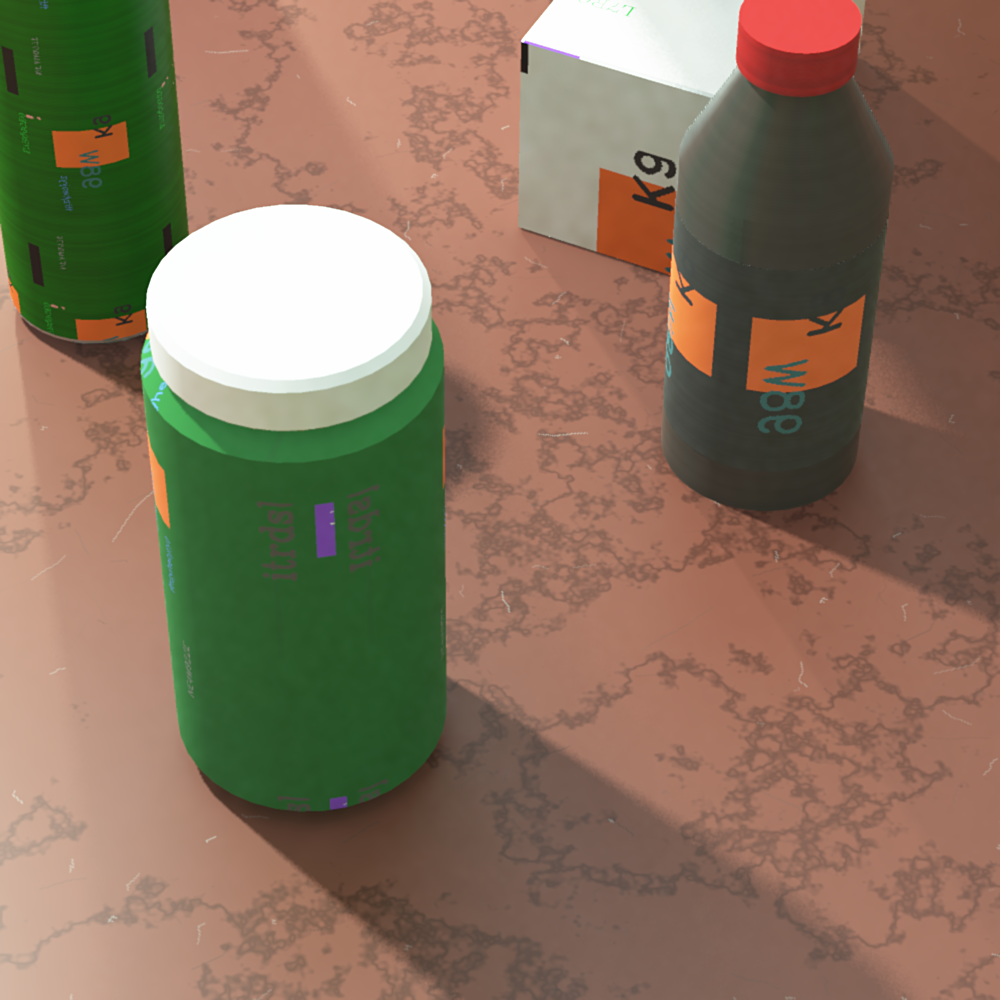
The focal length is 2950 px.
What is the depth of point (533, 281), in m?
0.870
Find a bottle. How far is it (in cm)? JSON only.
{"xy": [776, 264], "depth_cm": 74.1}
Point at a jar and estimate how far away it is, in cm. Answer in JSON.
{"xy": [300, 503], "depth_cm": 64.4}
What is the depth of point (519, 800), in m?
0.730
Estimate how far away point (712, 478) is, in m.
0.800
